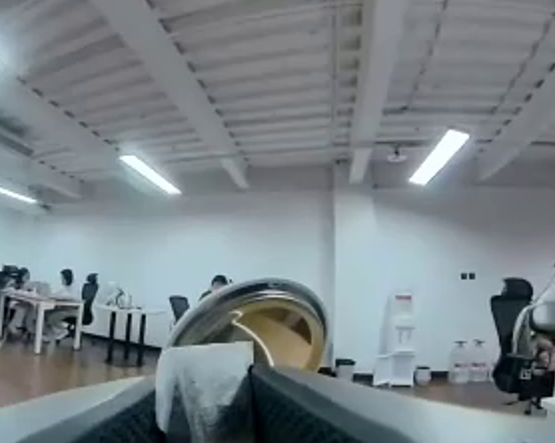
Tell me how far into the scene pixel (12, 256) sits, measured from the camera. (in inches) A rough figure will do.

about 140in

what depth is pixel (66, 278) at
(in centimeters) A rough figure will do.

about 373cm

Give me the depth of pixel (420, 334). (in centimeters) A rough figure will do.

about 390cm

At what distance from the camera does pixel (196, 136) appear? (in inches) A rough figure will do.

about 138in

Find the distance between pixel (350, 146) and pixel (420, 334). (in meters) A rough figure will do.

about 2.62m

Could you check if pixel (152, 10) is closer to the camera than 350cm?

yes

